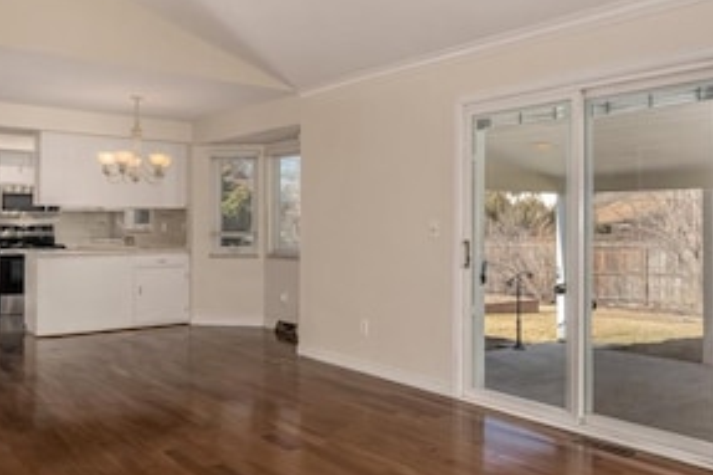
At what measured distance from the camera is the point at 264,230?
338 inches

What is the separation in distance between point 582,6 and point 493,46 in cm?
83

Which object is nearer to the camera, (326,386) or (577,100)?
(577,100)

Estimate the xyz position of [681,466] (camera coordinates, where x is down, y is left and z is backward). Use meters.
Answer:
(1.18, -1.70, -3.40)

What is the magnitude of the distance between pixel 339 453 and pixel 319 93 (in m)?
3.55

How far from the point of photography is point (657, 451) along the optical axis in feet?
11.8

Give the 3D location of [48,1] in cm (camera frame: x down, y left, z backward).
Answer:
(-176, 224, -535)

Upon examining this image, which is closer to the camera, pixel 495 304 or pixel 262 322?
pixel 495 304

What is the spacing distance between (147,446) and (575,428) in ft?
8.09

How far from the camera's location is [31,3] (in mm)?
5284

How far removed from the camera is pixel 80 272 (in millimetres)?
7973

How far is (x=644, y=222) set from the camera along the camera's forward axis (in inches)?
147

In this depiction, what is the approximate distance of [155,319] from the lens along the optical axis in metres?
8.48

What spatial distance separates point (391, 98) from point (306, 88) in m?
1.21

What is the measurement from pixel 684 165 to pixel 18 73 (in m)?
5.36

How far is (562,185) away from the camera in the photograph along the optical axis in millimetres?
4204

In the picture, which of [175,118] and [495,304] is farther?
[175,118]

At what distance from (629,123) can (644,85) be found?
23 cm

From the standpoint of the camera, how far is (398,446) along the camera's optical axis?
3.87 meters

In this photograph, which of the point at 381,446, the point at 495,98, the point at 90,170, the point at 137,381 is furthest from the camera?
the point at 90,170

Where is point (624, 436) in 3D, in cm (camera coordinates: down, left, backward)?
(114, -155, -379)

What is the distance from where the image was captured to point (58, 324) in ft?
25.9

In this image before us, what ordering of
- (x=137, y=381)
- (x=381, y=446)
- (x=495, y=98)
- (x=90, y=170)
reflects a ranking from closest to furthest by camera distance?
1. (x=381, y=446)
2. (x=495, y=98)
3. (x=137, y=381)
4. (x=90, y=170)
